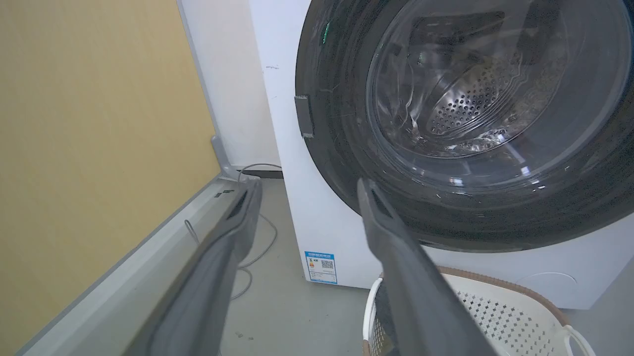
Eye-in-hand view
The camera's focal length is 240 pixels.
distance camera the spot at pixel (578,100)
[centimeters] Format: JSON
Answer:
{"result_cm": 31}
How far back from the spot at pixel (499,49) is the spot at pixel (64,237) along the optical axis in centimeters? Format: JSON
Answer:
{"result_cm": 26}
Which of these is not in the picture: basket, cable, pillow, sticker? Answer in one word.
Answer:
Pillow
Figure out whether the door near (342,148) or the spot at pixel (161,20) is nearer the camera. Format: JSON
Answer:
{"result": "door near (342,148)"}
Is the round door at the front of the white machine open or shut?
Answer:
The round door is shut.
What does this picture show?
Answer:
Two dark gripper fingers reach toward a white front-loading washing machine with a white basket on the grey floor in front of it and a tan panel on the left.
